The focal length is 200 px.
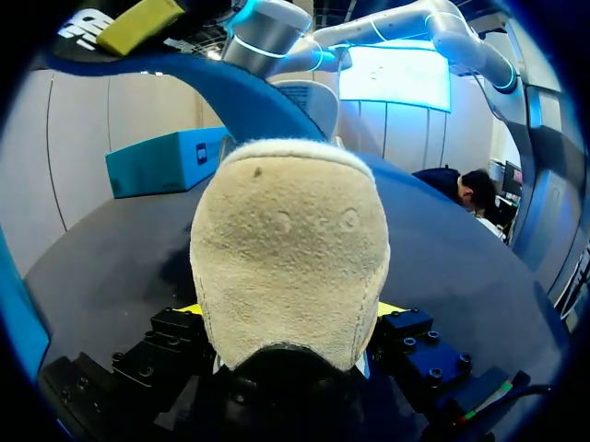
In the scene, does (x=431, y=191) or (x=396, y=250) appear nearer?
(x=396, y=250)

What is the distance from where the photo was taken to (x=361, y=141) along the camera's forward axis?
6.200ft

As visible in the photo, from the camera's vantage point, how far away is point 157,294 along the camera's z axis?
0.14 metres

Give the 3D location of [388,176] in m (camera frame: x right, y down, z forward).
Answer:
(0.281, -0.145, 0.513)

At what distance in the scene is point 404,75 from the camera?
1.03 metres

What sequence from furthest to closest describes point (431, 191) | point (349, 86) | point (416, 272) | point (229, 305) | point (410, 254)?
point (349, 86)
point (431, 191)
point (410, 254)
point (416, 272)
point (229, 305)

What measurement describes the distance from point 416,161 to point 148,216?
2.21 meters

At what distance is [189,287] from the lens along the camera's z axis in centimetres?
15.5

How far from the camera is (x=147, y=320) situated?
0.11 meters

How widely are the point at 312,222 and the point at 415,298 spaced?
0.492 feet

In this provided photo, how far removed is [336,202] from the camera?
51mm

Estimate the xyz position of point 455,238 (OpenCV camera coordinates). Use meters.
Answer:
(0.247, 0.020, 0.219)

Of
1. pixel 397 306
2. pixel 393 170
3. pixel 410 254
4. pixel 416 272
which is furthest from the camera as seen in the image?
pixel 393 170

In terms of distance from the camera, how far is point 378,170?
1.882 ft

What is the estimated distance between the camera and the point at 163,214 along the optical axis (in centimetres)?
29.5

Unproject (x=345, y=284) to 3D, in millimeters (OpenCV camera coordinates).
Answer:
(16, 18, 56)

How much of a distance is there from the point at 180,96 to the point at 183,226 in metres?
2.71

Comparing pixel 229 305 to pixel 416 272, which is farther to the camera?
pixel 416 272

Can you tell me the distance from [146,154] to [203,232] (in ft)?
1.51

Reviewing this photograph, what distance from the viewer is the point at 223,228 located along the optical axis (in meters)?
0.05

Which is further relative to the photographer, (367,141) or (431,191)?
(367,141)

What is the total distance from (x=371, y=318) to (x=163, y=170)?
478 millimetres

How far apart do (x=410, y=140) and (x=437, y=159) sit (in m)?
0.49
